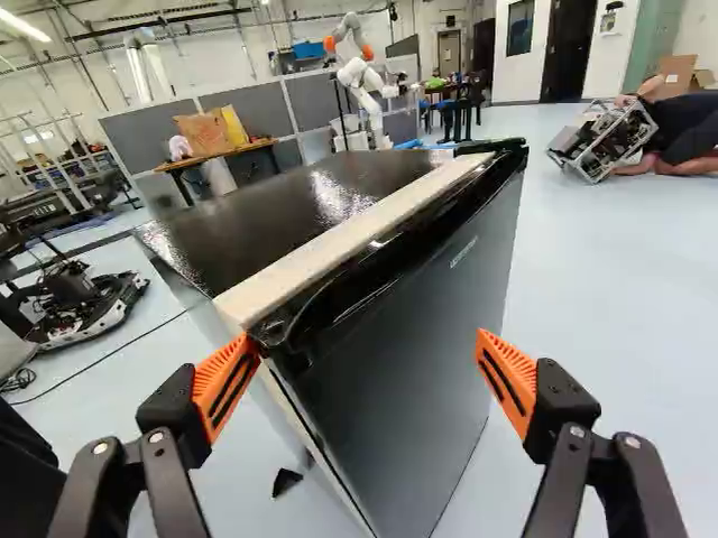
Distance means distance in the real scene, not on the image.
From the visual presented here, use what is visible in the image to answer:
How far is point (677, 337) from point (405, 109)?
11.334ft

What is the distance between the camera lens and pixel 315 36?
602.1 cm

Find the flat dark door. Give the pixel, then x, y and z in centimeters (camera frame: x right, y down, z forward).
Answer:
[421,371], at (6.0, 10.7, 31.5)

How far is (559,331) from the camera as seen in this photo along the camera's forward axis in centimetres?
104.1

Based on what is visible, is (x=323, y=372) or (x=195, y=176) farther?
(x=195, y=176)

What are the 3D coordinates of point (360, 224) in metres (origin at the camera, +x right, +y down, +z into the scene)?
(-0.009, -0.055, 0.263)

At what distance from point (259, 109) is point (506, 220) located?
297.8cm

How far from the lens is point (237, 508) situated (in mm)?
737

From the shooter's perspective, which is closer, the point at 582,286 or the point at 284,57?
the point at 582,286

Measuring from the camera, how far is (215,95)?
93.13 inches

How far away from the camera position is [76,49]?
379.9 centimetres

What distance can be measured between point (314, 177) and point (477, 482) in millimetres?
836

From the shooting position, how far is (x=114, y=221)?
3.736 m

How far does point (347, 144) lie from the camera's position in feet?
8.326

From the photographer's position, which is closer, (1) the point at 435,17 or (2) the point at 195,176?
(2) the point at 195,176

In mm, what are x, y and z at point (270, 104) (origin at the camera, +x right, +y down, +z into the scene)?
(-977, -1739, 2612)

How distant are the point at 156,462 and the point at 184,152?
278.5cm

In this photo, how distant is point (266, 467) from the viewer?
2.671ft
